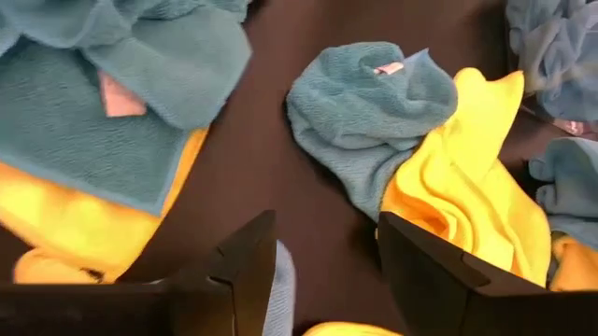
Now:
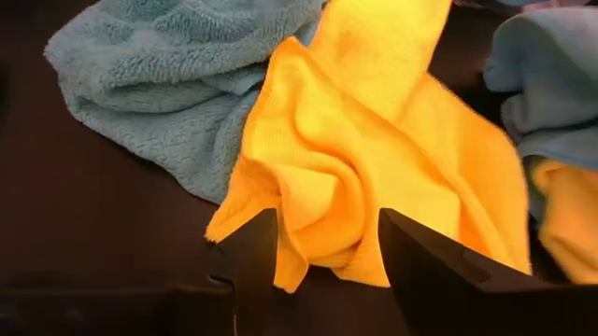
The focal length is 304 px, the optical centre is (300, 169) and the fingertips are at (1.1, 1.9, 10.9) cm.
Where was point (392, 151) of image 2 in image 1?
[477, 206]
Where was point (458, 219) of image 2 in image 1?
[512, 262]
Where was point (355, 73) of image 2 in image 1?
[458, 148]
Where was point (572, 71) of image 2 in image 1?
[595, 182]
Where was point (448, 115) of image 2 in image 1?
[506, 188]
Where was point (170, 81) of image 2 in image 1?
[374, 136]
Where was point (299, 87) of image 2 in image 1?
[431, 153]
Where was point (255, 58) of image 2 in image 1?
[421, 133]
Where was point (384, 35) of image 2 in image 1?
[477, 126]
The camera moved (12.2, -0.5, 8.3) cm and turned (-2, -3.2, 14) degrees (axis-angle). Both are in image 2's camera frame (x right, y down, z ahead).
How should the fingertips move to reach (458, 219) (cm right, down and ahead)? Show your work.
In image 1: (512, 262)
Lens distortion: small
Without the rotation = (512, 262) rotated by (2, 3.2, -14) degrees = (552, 197)
Shift in x = 552 - 458 = 94 px
Pixels from centre = 552 - 300 = 252 px
Depth = (focal length * move right - pixels from centre * move ahead) / shift = (304 * 12.2 - 252 * 8.3) / 94 = (3708.8 - 2091.6) / 94 = 1617.2 / 94 = 17.2 cm
Right of the camera = (x - centre x) * depth / focal length = (458 - 300) * 17.2 / 304 = 8.9 cm
Down from the camera = (y - centre y) * depth / focal length = (219 - 169) * 17.2 / 304 = 2.8 cm
From the fingertips = (right, down, depth) - fingertips = (8.9, 2.8, 17.2) - (1.1, 1.9, 10.9) = (7.8, 0.9, 6.3) cm
If I closed now, would that point be between the fingertips? no
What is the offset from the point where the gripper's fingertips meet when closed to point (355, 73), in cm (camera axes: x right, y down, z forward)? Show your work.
In image 1: (458, 148)
Lens distortion: small
Without the rotation = (458, 148) rotated by (2, 3.2, -14) degrees = (469, 95)
Shift in x = 469 - 355 = 114 px
Pixels from centre = 469 - 300 = 169 px
Depth = (focal length * move right - pixels from centre * move ahead) / shift = (304 * 12.2 - 169 * 8.3) / 114 = (3708.8 - 1402.7) / 114 = 2306.1 / 114 = 20.2 cm
Right of the camera = (x - centre x) * depth / focal length = (355 - 300) * 20.2 / 304 = 3.7 cm
Down from the camera = (y - centre y) * depth / focal length = (73 - 169) * 20.2 / 304 = -6.4 cm
From the fingertips = (right, down, depth) - fingertips = (3.7, -6.4, 20.2) - (1.1, 1.9, 10.9) = (2.6, -8.3, 9.3) cm
If I closed now, would that point be between the fingertips? no
